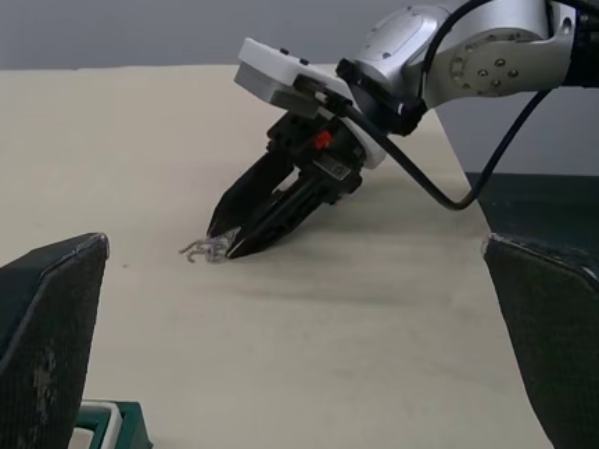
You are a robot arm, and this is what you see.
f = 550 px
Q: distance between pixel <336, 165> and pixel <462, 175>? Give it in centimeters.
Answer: approx. 14 cm
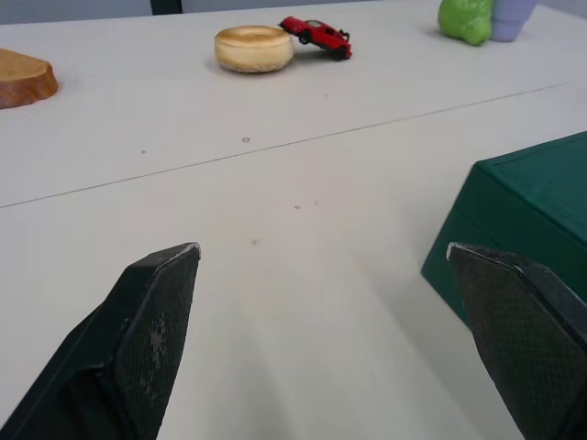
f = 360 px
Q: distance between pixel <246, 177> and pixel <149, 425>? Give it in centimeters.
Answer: approx. 23 cm
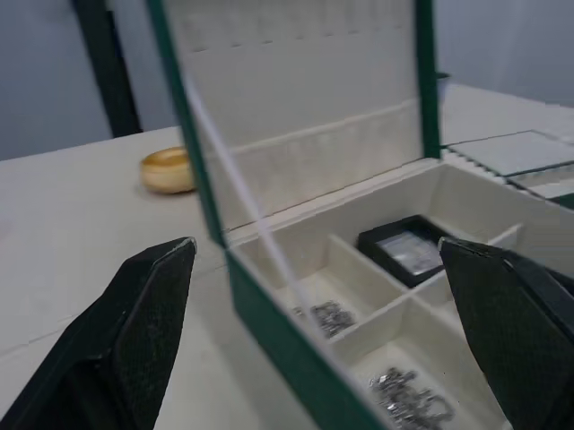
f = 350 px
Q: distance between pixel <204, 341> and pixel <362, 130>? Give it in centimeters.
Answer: approx. 20 cm
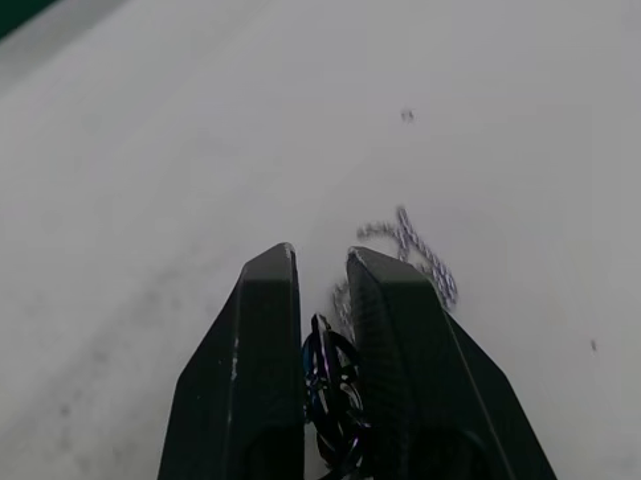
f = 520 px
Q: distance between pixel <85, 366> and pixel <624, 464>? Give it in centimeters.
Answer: approx. 10 cm
